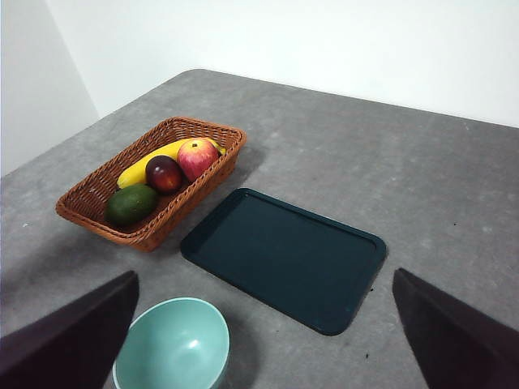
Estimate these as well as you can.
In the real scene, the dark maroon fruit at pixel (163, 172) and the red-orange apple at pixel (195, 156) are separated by 6 cm, point to point.
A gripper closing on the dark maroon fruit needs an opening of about 6 cm.
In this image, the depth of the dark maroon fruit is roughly 59 cm.
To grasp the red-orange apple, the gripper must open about 7 cm.
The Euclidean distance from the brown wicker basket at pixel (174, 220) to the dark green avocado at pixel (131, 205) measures 7 cm.
